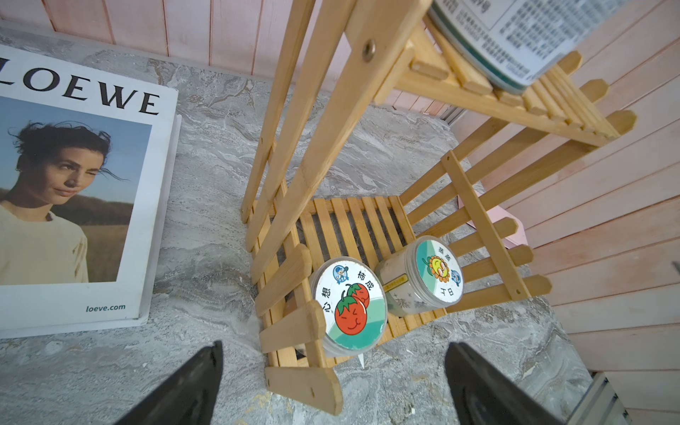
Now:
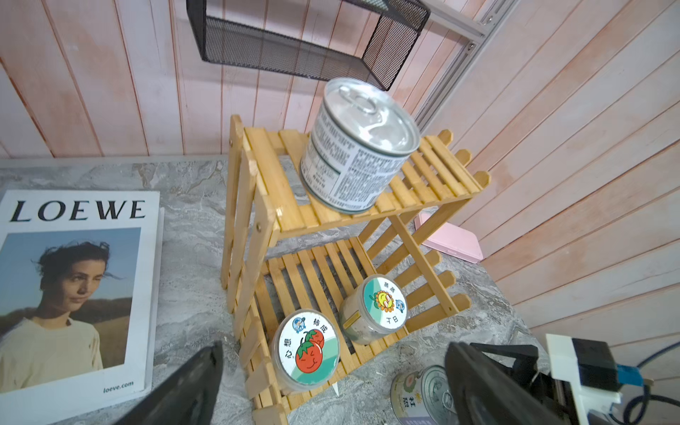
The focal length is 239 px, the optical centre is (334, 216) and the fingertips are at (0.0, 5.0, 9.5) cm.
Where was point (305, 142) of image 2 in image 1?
out of view
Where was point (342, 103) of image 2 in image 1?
out of view
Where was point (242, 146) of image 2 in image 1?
out of view
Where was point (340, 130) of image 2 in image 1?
out of view
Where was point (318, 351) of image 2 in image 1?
[362, 311]
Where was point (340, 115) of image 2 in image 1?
out of view
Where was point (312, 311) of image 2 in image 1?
[357, 262]
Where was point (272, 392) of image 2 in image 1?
[315, 348]
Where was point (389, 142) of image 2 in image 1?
out of view
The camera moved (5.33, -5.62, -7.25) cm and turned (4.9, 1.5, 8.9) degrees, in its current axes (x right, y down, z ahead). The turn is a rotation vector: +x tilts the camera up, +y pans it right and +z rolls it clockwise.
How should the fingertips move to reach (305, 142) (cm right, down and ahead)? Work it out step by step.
Match in image 1: out of view, so can't triangulate
Estimated depth: about 22.0 cm
Right of the camera: about -2.6 cm
Down from the camera: about -6.4 cm
Offset = (right, down, depth) - fingertips = (-2.6, -6.4, 22.0) - (0.0, 5.0, 9.5) = (-2.6, -11.4, 12.5) cm
Between the fingers? no
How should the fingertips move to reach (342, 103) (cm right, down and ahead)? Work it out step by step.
Match in image 1: out of view, so can't triangulate
Estimated depth: about 15.3 cm
Right of the camera: about 0.5 cm
Down from the camera: about -6.8 cm
Offset = (right, down, depth) - fingertips = (0.5, -6.8, 15.3) - (0.0, 5.0, 9.5) = (0.5, -11.8, 5.8) cm
Between the fingers? no
